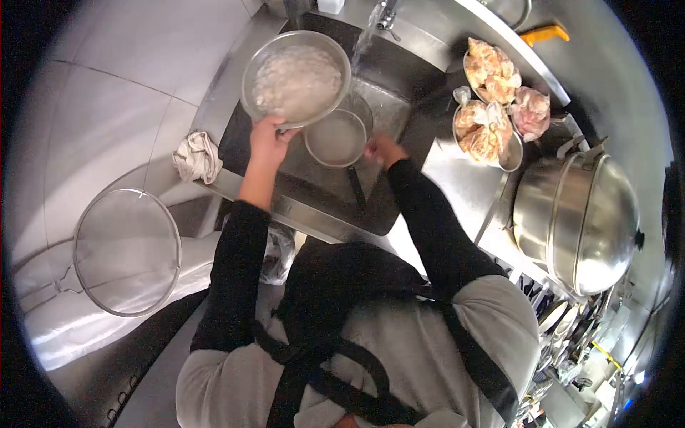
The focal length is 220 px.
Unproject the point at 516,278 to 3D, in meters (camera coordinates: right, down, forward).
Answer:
(0.769, 0.273, 0.734)

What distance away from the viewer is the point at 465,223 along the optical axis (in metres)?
0.584

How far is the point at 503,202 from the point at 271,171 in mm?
664

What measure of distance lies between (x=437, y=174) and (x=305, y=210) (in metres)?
0.365

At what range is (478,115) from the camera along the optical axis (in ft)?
1.242

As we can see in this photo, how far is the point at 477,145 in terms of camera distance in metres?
0.404

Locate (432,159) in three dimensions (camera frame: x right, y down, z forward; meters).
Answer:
(0.237, -0.154, 0.542)

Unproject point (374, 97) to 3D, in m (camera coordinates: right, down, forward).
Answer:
(0.125, -0.492, 0.803)

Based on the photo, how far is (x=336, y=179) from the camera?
807mm

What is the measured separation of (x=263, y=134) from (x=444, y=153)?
1.512 ft

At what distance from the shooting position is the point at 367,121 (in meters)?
0.746

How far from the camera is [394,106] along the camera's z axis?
0.799 meters

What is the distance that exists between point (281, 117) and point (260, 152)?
0.098 metres

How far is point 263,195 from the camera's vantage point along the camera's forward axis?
1.268 ft

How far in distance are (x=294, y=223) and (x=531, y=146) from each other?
2.614 feet

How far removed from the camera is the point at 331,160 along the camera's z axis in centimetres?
78.9

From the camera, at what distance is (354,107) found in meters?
0.733
